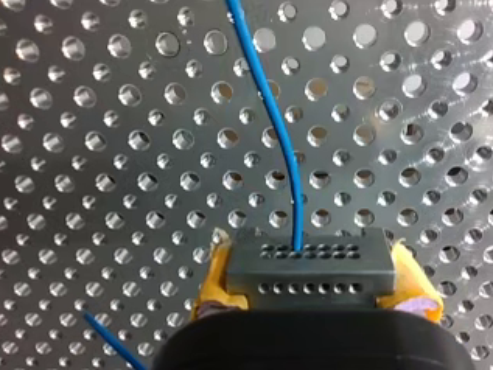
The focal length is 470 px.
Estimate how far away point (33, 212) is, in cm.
22.9
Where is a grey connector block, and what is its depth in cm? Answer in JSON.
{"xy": [335, 275], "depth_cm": 11.4}
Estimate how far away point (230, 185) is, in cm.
21.9
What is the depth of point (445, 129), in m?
0.200
